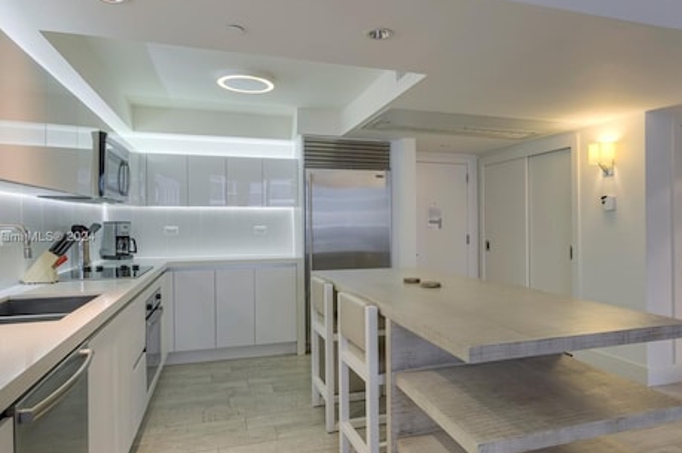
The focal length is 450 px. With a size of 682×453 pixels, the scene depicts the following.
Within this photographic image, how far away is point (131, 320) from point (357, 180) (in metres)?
2.76

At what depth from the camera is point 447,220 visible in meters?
5.73

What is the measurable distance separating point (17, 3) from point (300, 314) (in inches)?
131

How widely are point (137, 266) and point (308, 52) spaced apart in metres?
2.25

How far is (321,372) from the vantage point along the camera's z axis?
3.39 metres

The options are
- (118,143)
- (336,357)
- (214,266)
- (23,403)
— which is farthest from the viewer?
(214,266)

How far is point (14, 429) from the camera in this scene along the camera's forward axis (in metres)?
1.16

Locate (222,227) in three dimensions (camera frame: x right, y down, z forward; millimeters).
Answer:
(-1297, 23, 5136)

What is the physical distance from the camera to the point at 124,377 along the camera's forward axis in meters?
2.38

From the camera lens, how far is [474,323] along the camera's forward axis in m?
1.51

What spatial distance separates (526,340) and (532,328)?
0.47 ft

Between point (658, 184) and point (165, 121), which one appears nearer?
point (658, 184)

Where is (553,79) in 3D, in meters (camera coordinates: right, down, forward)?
(1.27, -0.88, 2.61)

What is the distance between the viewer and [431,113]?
361 cm

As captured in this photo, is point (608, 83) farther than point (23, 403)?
Yes

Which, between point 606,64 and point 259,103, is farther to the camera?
point 259,103

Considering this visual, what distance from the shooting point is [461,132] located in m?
4.22

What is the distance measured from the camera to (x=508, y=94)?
294cm

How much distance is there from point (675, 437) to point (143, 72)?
4.43m

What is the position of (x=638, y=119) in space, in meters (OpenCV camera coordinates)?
(2.36, -0.85, 3.39)

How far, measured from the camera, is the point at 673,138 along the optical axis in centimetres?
343

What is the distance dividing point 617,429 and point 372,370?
3.38 feet

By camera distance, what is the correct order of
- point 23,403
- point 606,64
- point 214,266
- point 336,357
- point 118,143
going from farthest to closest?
point 214,266
point 118,143
point 336,357
point 606,64
point 23,403
